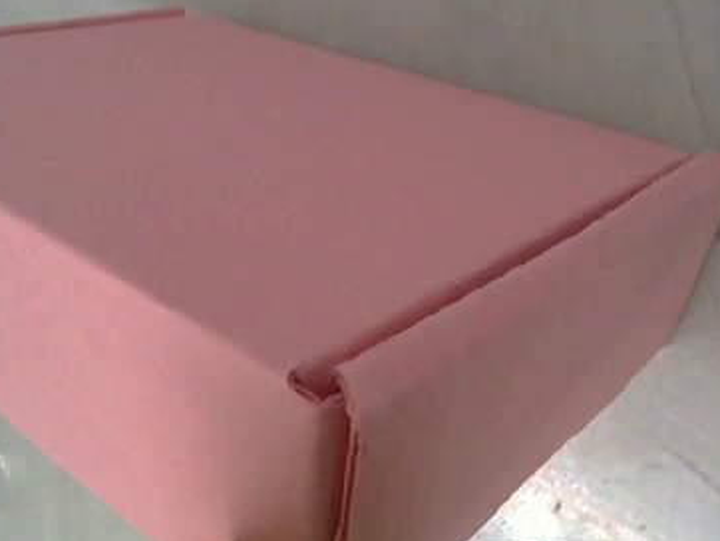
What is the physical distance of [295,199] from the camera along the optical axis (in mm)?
110

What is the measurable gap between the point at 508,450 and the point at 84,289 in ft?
0.199

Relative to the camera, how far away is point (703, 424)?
15.5 centimetres

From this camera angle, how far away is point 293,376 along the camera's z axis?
7.5 centimetres

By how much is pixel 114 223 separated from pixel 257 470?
0.039 meters

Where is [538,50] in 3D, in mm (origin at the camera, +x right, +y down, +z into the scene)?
(38, -47, 170)

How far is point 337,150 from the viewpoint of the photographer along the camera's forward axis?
0.129m

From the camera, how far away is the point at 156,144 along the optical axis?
125mm

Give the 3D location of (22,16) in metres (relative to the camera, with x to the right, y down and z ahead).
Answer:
(-0.126, -0.095, 0.293)

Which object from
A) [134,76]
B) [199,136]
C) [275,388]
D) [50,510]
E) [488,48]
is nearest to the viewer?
[275,388]

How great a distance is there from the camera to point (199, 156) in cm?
12.2

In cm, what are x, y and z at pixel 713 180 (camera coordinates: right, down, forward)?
(6.2, -1.6, 13.7)

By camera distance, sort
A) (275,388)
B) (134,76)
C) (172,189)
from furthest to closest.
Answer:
(134,76), (172,189), (275,388)

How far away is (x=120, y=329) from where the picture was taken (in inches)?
3.62

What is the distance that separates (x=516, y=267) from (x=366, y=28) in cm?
11.7

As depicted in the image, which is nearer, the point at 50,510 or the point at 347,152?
the point at 347,152

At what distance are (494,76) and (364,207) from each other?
0.267 feet

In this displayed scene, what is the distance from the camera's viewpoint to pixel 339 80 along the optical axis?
167mm

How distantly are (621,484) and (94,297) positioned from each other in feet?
0.398

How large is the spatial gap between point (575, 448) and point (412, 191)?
8.6 centimetres

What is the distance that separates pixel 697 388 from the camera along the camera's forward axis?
15.5cm

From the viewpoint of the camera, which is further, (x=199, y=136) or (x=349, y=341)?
(x=199, y=136)

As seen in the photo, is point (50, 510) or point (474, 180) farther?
point (50, 510)
